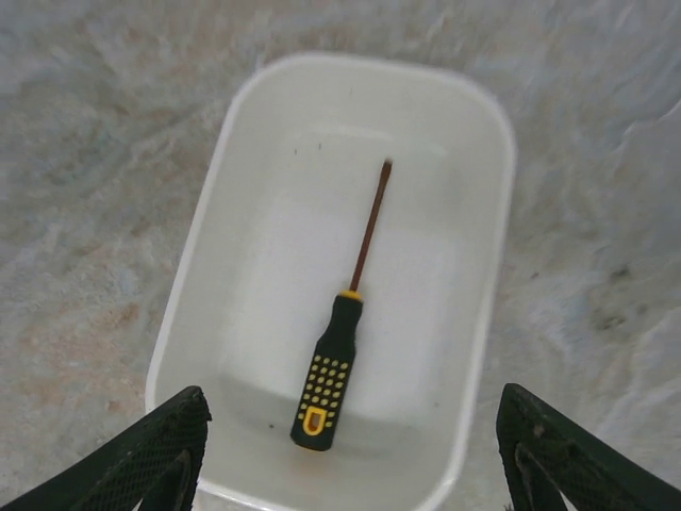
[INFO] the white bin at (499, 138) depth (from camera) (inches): 8.9
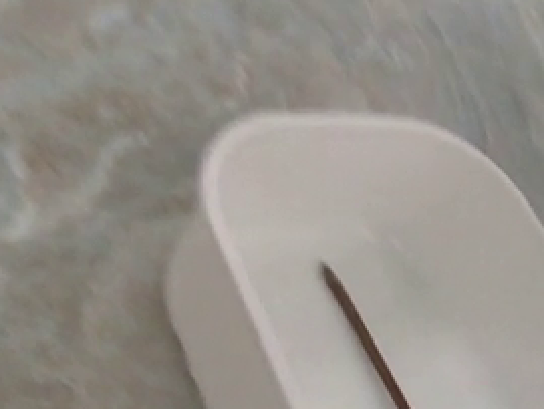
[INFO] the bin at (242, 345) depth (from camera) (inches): 9.4
